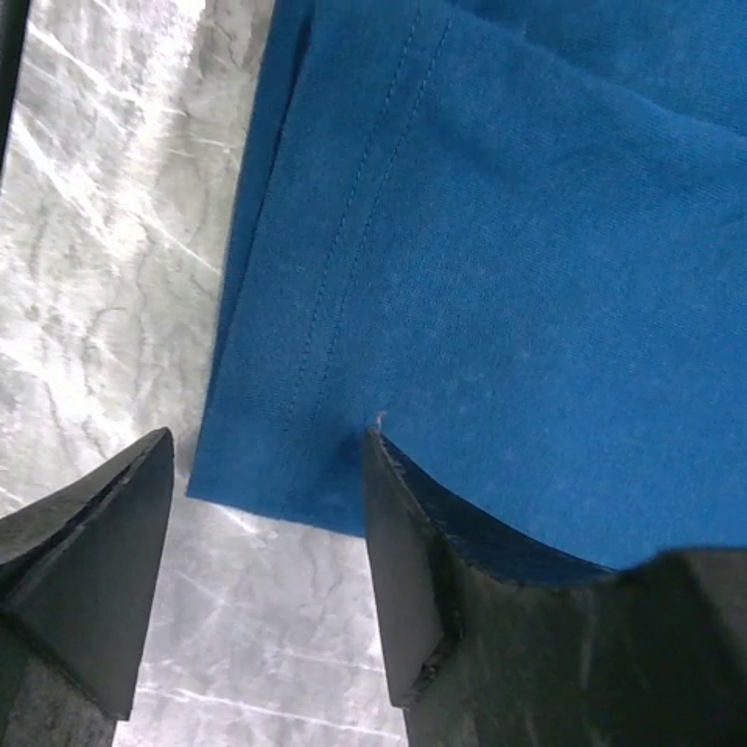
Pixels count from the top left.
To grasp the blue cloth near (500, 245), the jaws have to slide right.
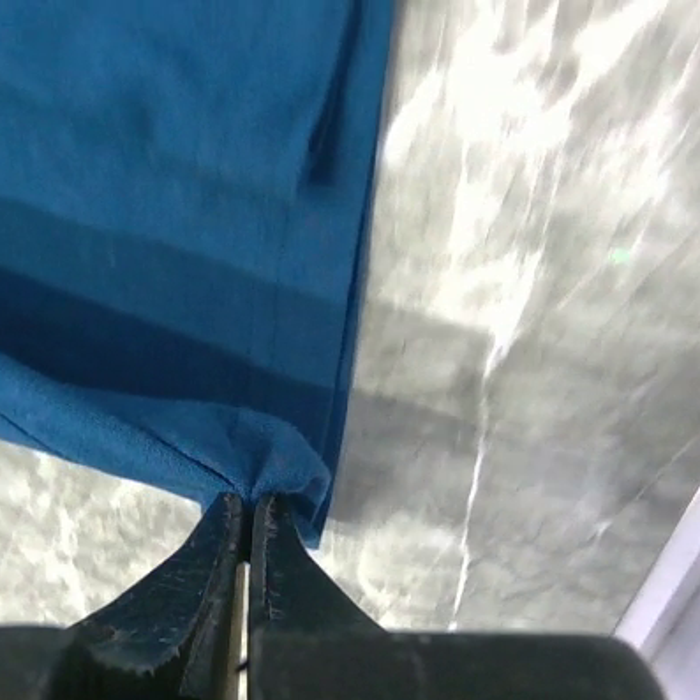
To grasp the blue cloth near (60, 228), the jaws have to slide left.
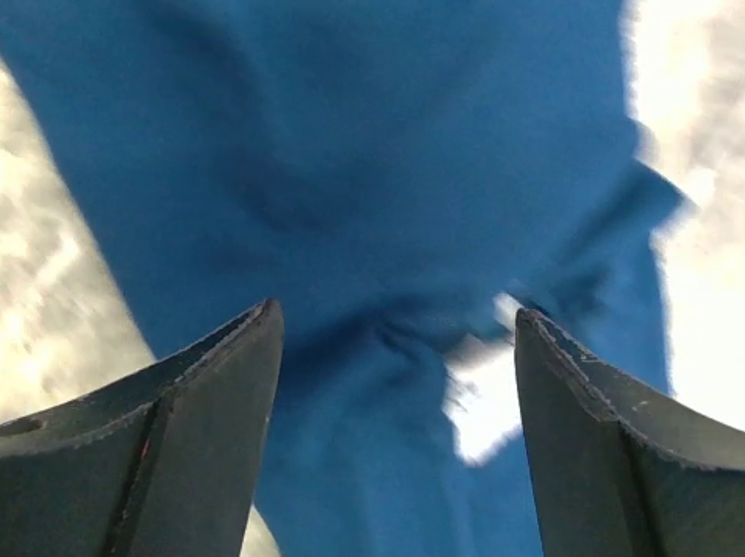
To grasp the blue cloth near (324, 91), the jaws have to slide left.
